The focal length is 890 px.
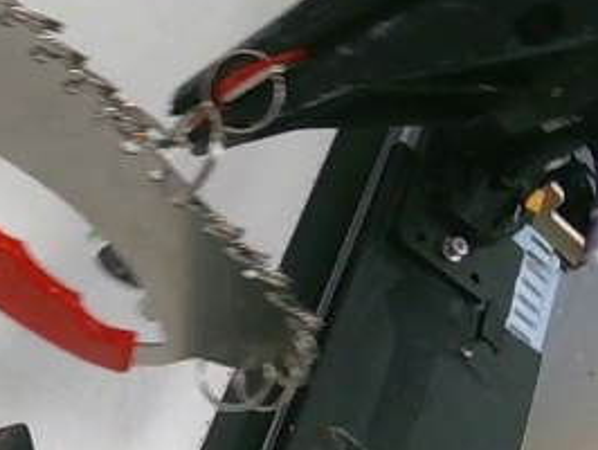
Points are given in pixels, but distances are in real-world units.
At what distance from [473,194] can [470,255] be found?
0.03 m

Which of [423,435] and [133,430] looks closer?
[133,430]

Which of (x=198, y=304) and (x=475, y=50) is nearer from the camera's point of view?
(x=475, y=50)

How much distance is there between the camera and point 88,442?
343 mm

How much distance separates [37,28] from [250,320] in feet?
0.27

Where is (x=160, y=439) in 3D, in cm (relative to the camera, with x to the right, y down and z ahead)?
(-5.8, 9.0, 36.1)

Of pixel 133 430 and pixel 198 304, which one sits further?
pixel 133 430

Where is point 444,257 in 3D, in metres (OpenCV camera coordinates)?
(0.074, 0.018, 0.479)

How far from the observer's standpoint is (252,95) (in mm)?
198

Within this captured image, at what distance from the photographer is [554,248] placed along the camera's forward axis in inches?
21.43

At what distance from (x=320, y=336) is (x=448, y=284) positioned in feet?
0.28

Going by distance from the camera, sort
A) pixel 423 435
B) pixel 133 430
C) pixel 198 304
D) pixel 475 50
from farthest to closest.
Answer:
1. pixel 423 435
2. pixel 133 430
3. pixel 198 304
4. pixel 475 50

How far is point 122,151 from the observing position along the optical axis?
0.20 m

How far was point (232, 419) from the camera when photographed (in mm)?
385

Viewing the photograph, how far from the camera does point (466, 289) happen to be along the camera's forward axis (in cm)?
48.0

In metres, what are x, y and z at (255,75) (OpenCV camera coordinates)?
(-0.010, -0.031, 0.195)

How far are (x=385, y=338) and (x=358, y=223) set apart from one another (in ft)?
0.20

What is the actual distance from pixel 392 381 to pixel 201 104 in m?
0.27

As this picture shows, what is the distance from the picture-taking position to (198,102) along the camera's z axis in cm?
20.5

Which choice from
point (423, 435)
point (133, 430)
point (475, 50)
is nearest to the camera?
point (475, 50)

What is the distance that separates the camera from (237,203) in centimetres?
42.6

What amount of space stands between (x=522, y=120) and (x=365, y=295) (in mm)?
224

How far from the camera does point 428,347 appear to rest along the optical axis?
17.99 inches
